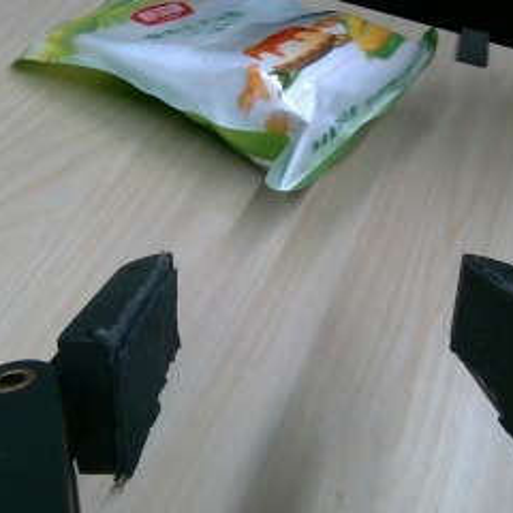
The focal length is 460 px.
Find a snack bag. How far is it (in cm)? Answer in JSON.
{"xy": [283, 73], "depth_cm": 19.2}
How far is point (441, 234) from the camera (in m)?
0.21
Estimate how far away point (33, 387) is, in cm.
6.3
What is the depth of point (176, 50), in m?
0.21
